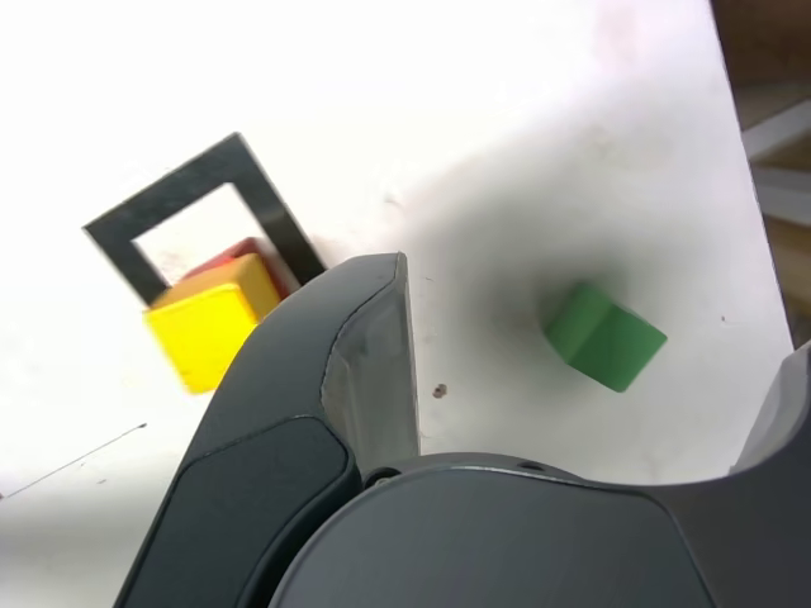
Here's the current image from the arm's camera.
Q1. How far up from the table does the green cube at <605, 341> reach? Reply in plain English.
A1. It stands 40 mm high.

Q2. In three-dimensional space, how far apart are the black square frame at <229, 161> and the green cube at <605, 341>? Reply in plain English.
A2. About 213 mm, straight-line.

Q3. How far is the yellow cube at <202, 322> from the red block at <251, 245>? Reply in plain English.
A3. Best guess: 76 mm.

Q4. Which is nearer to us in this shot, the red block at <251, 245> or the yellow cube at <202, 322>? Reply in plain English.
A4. Should be the yellow cube.

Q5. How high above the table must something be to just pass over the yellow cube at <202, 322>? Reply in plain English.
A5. It reaches 80 mm.

